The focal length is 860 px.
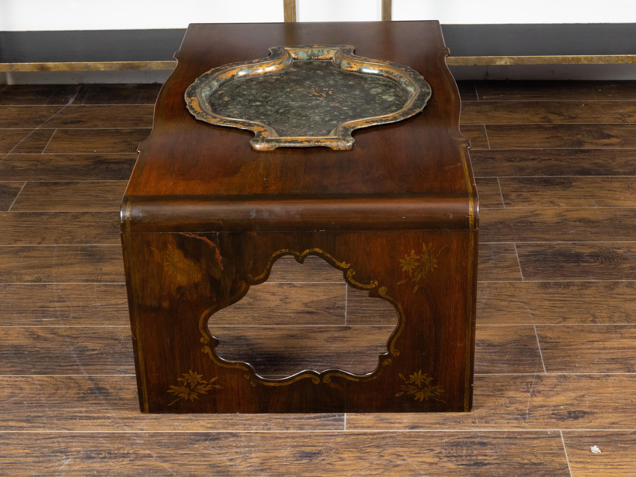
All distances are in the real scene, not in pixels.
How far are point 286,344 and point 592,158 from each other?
1.25 m

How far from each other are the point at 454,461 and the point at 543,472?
0.16m

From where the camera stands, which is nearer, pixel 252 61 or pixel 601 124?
pixel 252 61

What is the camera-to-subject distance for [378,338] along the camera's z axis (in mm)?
1944

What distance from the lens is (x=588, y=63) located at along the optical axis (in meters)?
2.76

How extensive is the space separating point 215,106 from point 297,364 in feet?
1.92

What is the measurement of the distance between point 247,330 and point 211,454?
1.33 feet

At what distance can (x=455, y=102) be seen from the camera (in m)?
1.82

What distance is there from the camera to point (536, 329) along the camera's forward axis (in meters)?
1.95

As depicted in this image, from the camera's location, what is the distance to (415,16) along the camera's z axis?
308cm

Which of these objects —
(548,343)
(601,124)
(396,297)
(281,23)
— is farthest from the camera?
(601,124)

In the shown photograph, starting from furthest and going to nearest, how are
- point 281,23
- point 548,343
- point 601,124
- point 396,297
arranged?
point 601,124, point 281,23, point 548,343, point 396,297

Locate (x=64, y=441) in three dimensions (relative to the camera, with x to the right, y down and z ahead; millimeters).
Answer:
(-489, 391, 1685)

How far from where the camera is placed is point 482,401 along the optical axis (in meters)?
1.75

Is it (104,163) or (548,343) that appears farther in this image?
(104,163)

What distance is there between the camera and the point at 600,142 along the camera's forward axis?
8.94 feet

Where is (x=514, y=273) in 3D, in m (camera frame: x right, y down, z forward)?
(0.49, 0.09, 2.14)

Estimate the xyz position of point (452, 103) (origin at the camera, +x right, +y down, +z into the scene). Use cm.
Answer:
(29, -29, 181)

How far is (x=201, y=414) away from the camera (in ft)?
5.72

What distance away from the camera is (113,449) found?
1664mm

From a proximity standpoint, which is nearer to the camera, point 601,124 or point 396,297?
point 396,297

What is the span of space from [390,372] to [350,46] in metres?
0.85

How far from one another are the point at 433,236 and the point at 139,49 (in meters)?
1.71
